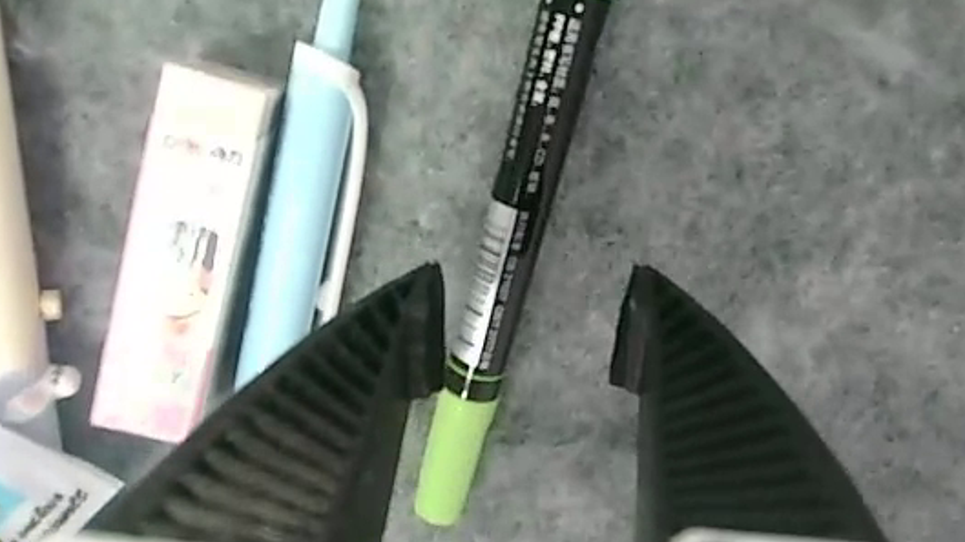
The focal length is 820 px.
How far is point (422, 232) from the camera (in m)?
0.141
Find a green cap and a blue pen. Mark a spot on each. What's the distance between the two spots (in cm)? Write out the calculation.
Green cap: at (464, 420), depth ~ 13.9 cm
Blue pen: at (305, 236), depth ~ 12.9 cm
Offset in the image plane ~ 4.0 cm
Depth offset = 13.9 - 12.9 = 1.0 cm
Distance = sqrt(offset in the image plane**2 + depth offset**2) = sqrt(4.0**2 + 1.0**2) = 4.1 cm
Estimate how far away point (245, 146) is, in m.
0.121
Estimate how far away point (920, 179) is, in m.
0.142
